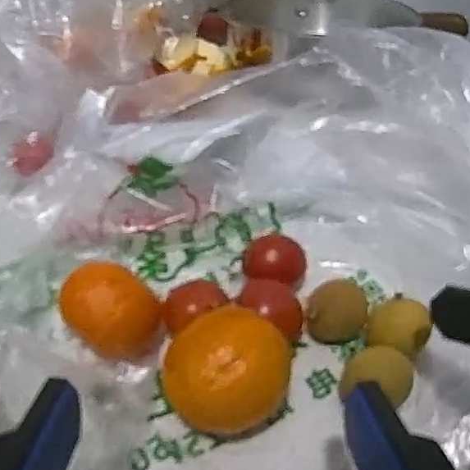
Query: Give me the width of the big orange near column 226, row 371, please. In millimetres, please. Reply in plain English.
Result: For the big orange near column 226, row 371, the width is 43 millimetres.
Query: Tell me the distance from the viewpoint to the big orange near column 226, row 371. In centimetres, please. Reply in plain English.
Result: From the viewpoint of this photo, the big orange near column 226, row 371 is 15.4 centimetres away.
